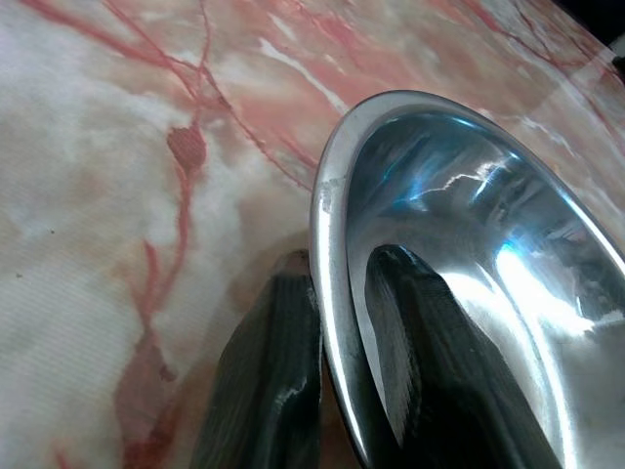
does the camera sit more than 400 millimeters from the surface at column 435, row 152 -> No.
Of the surface at column 56, row 322 and the surface at column 392, row 44, which one is farther from the camera? -> The surface at column 392, row 44.
What's the as-the-crow-flies distance from the surface at column 435, row 152 to the surface at column 565, row 427? -> 119 millimeters.
